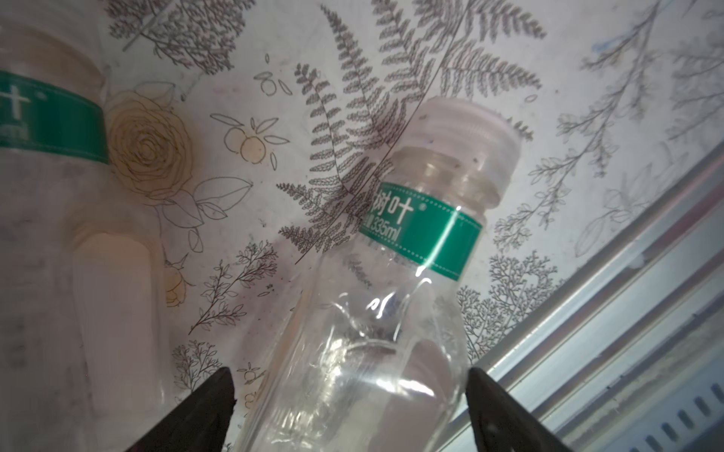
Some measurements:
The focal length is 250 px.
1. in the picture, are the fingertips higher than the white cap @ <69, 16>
no
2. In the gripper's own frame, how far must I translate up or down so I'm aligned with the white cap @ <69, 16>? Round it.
12 cm up
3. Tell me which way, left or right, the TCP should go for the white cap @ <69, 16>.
left
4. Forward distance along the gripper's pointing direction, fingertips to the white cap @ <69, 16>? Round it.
6 cm
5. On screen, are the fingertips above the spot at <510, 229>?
no
